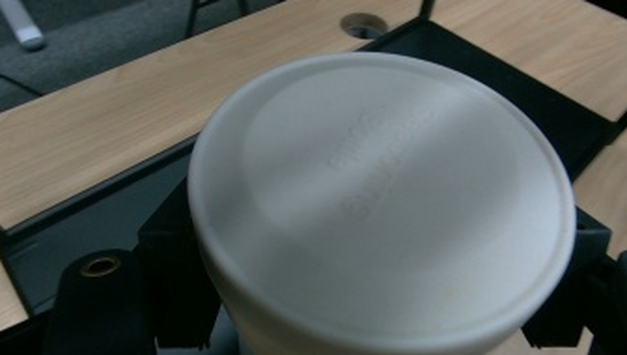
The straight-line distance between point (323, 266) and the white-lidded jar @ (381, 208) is 1.5 cm.
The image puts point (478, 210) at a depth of 6.8 cm.
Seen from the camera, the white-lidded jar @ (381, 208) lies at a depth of 6.8 cm.
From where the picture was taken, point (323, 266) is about 6.1 cm away.
